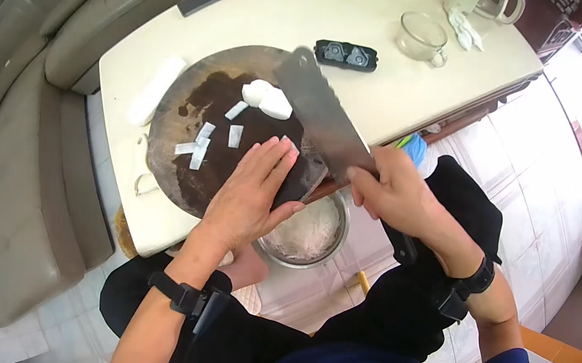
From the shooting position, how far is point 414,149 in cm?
71.8

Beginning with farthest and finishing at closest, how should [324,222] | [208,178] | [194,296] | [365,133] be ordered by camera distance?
[324,222] > [365,133] > [208,178] > [194,296]

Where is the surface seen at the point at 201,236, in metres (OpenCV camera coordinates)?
(-0.112, 0.068, 0.304)

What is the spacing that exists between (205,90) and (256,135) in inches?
5.23

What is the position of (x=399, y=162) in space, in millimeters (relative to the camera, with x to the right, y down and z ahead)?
(102, -20, 225)

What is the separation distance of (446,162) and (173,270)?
46.7cm

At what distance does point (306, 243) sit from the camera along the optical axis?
0.773m

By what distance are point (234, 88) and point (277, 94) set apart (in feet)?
0.282

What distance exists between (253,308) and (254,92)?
0.701m

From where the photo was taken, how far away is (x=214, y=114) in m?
0.391

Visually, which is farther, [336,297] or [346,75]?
[336,297]

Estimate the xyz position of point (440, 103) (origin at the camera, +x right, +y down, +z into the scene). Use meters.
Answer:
(0.295, -0.161, 0.426)

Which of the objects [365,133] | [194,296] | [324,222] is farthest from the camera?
[324,222]

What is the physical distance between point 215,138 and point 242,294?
0.609m

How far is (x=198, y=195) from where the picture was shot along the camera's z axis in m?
0.363

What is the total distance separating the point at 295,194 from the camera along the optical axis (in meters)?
0.350

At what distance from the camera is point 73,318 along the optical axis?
88.2cm

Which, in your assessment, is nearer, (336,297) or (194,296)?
(194,296)

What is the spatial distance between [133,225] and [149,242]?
5.1 cm

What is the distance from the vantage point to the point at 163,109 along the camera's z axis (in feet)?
1.315

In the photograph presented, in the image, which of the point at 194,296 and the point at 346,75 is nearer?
the point at 194,296

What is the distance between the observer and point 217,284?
19.37 inches

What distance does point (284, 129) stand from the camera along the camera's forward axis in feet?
1.225
